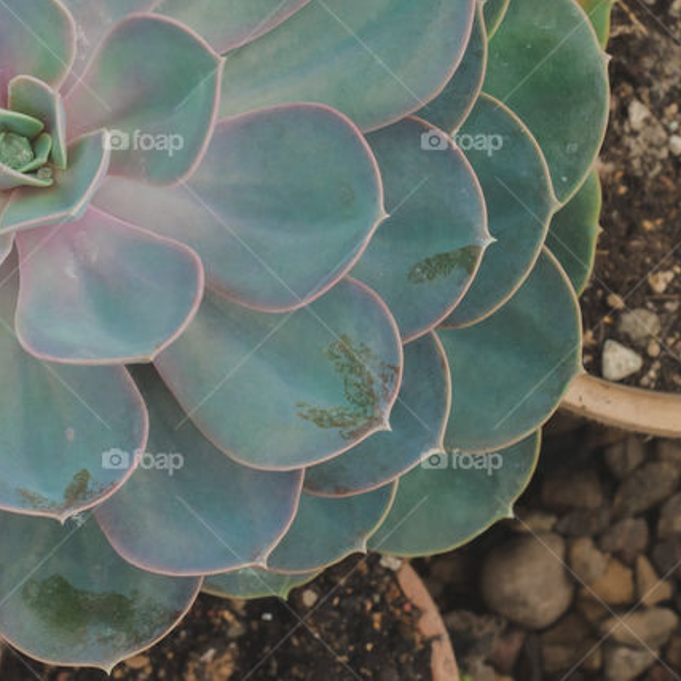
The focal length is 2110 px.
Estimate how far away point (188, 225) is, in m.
0.405
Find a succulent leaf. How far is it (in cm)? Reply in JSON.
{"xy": [268, 206], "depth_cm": 39.6}
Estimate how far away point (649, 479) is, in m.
0.598
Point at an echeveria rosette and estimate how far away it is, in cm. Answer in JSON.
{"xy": [112, 171], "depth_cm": 40.8}
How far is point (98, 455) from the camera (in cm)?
39.3
